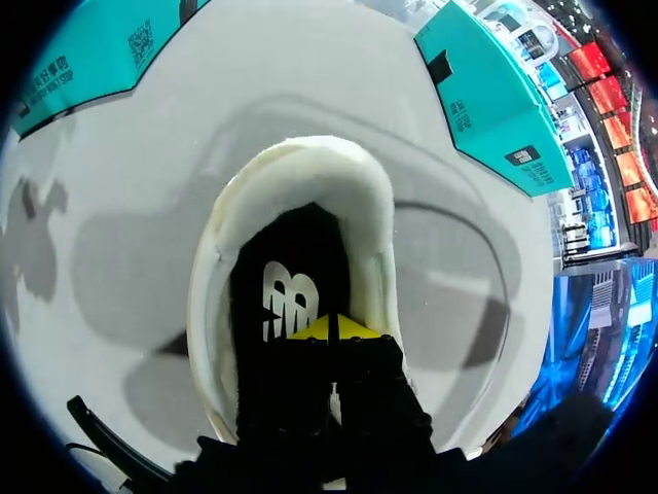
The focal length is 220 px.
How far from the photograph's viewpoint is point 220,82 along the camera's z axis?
148mm

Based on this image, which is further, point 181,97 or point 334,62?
point 334,62

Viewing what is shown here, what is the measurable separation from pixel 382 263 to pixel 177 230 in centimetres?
13.8

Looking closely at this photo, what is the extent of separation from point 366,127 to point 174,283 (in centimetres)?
21.7

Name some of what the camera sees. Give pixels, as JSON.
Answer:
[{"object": "black insole", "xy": [283, 298]}]

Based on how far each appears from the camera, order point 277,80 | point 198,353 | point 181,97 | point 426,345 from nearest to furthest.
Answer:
point 198,353
point 181,97
point 277,80
point 426,345

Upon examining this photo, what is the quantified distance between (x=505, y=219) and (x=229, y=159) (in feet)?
1.31

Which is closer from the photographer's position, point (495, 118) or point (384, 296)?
point (384, 296)

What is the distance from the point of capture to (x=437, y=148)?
235 mm

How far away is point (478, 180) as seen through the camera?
0.865ft

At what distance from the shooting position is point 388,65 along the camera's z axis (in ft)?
0.76

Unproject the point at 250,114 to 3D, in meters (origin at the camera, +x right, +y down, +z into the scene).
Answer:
(-0.071, -0.104, 0.156)

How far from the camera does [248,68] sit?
159 mm

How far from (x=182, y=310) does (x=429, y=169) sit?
0.27m

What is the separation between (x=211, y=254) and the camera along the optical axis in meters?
0.07

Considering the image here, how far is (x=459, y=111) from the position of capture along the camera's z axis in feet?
0.76

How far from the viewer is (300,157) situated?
0.07m

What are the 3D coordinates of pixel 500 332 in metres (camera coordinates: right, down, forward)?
(0.270, 0.156, 0.252)
